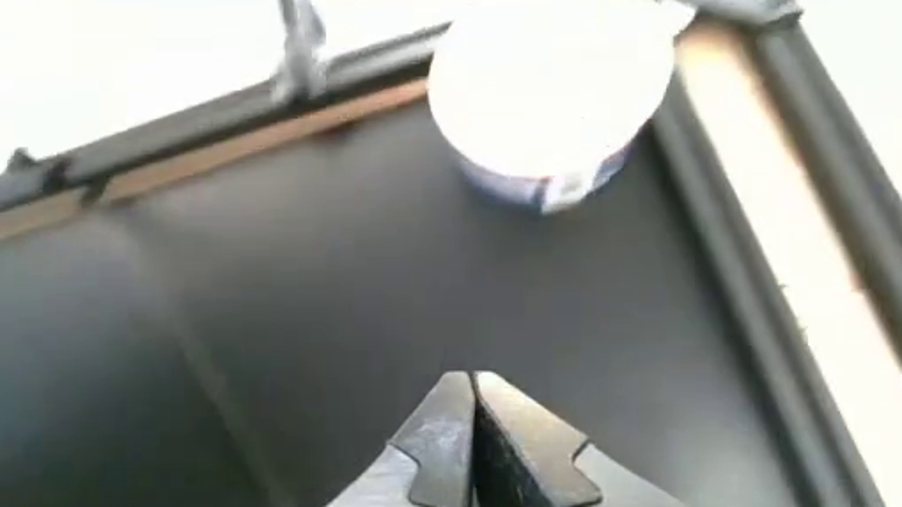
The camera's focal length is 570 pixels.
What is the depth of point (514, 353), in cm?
24.1
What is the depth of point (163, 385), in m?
0.261
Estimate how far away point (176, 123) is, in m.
0.280
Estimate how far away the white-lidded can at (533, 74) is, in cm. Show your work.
Actual size ≈ 8.6 cm
Edge pixels: (446, 32), (641, 126)
Size in pixels = √((641 − 446)² + (126 − 32)²) = 216 px
Depth = focal length × actual size / size in pixels = 570 × 8.6 / 216 = 22.7 cm
